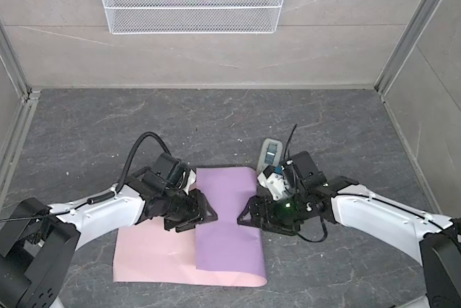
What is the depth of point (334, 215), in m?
0.65
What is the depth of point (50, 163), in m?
1.05
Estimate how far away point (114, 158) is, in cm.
106.3
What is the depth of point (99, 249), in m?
0.89
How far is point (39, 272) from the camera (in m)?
0.45
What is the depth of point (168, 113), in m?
1.17
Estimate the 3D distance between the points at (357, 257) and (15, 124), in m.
1.05
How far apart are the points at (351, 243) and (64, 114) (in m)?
0.88
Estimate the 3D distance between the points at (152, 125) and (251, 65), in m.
0.37
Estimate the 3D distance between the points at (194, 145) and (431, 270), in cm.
69.3
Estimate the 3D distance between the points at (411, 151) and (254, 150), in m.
0.49
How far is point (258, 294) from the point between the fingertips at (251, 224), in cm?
15.1
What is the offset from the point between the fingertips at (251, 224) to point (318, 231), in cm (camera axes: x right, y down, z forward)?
10.8, -2.4, -14.2
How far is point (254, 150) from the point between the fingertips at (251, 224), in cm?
25.0
